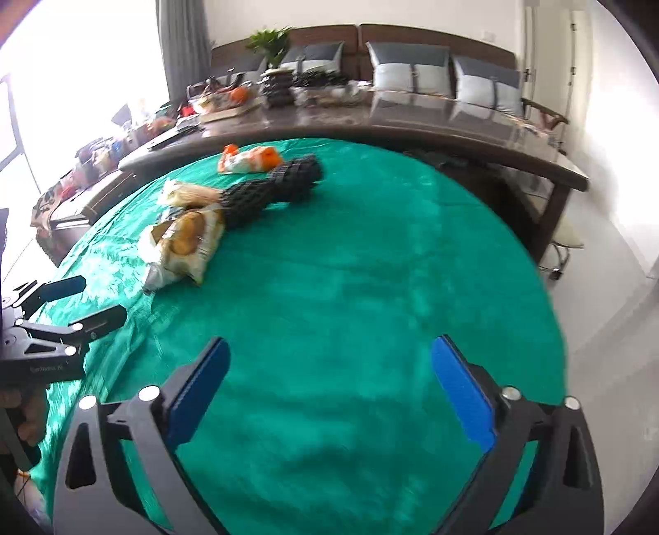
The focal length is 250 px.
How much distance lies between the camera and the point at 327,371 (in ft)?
0.48

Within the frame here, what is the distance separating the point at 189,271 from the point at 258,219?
0.326ft

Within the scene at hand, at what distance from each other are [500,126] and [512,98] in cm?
132.3

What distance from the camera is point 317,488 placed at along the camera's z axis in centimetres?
9.8

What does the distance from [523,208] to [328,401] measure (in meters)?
0.79

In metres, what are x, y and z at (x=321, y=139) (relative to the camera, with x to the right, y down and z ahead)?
(-0.013, -0.246, 0.423)

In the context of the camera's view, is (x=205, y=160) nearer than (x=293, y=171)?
No

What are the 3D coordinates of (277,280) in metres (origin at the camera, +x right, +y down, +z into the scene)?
(-0.041, 0.006, 0.202)

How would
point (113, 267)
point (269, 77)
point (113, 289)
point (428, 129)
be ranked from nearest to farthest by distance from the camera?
point (113, 289), point (113, 267), point (428, 129), point (269, 77)

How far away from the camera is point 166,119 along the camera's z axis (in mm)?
1055

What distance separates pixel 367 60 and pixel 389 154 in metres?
1.70

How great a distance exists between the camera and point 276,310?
7.17 inches

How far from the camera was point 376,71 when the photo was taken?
4.492 feet

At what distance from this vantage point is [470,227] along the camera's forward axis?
24.1 centimetres

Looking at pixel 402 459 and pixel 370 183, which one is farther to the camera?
pixel 370 183

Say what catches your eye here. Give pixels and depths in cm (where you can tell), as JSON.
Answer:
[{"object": "stool", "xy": [564, 243]}, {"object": "yellow bag", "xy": [185, 243], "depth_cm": 19.5}]

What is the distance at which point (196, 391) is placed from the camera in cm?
7.6

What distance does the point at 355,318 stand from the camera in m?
0.17
